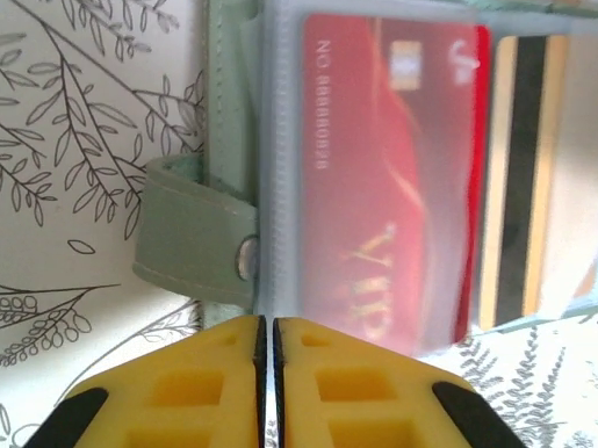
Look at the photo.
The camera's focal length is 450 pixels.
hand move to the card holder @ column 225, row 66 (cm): 1.0 to the left, 4.9 up and 3.1 forward
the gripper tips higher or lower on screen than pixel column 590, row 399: higher
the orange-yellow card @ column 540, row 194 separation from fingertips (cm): 9.4
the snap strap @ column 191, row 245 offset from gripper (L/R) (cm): 1.6 to the left
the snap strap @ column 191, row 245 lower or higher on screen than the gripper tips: higher
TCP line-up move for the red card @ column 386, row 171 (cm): 2.6 to the right and 2.7 up
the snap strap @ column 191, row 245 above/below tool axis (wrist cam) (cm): 1.9 up
